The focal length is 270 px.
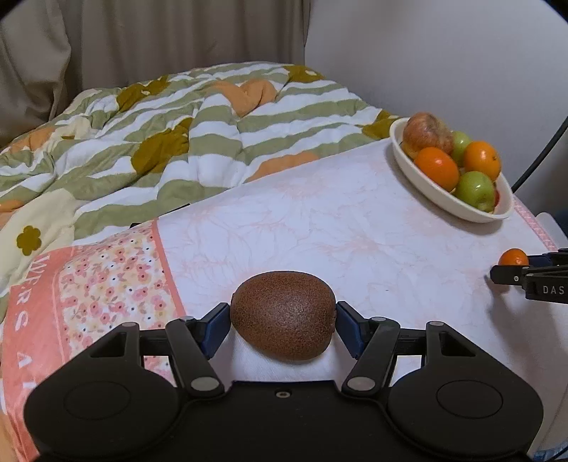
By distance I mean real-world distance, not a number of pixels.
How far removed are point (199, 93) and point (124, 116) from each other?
0.856 ft

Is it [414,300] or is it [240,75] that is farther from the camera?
[240,75]

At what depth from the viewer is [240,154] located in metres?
0.57

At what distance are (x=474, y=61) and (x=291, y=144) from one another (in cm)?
65.7

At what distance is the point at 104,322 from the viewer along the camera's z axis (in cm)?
16.3

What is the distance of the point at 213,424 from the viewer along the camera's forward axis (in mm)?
47

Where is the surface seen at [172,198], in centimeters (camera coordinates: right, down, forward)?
(-19.3, -8.5, 42.6)

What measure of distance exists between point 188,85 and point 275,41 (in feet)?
2.19

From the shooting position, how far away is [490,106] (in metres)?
0.53

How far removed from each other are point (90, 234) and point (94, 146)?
294 mm

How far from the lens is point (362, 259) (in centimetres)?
21.8

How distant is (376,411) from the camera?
5.1 centimetres

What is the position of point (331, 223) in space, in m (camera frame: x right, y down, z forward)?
(0.044, -0.022, 0.237)

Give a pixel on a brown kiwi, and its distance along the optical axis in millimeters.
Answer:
(283, 315), 136 millimeters

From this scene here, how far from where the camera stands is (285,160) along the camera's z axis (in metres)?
0.52

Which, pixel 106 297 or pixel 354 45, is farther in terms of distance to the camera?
pixel 354 45

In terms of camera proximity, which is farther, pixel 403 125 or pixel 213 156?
pixel 213 156

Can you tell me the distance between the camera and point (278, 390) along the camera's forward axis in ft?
0.20
